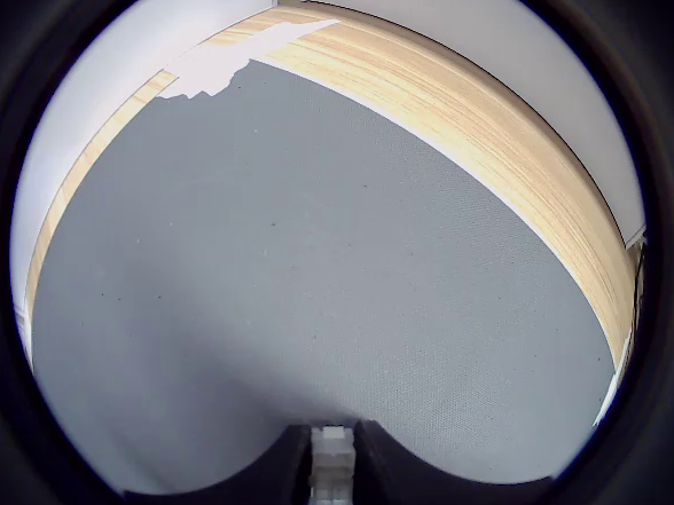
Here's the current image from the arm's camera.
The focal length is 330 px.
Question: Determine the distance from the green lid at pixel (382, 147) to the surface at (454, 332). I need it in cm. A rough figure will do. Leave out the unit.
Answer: Green lid not found.

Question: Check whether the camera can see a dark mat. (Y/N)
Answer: Y.

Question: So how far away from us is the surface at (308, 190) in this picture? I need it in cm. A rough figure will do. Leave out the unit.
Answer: 11

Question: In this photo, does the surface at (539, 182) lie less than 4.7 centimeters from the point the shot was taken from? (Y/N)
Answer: N.

